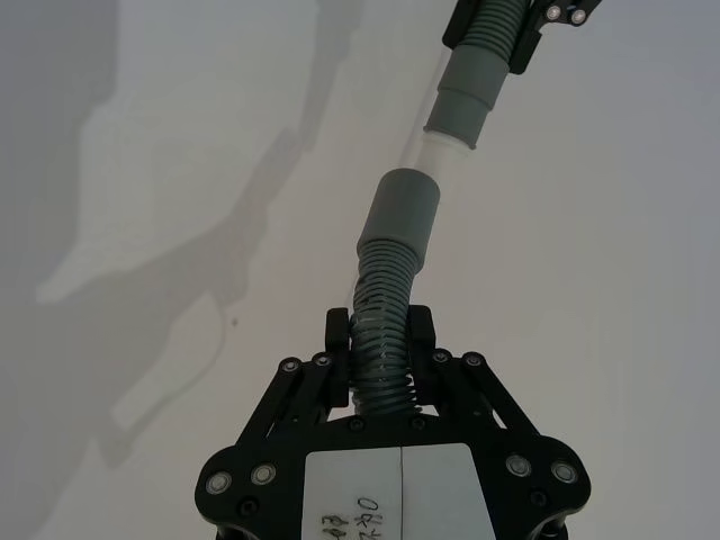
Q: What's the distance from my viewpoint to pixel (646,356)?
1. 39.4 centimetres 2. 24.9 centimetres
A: 1.
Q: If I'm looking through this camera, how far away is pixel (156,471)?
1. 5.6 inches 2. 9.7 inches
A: 2.
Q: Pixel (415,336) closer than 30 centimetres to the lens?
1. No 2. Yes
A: 2.
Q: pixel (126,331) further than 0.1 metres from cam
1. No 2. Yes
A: 2.
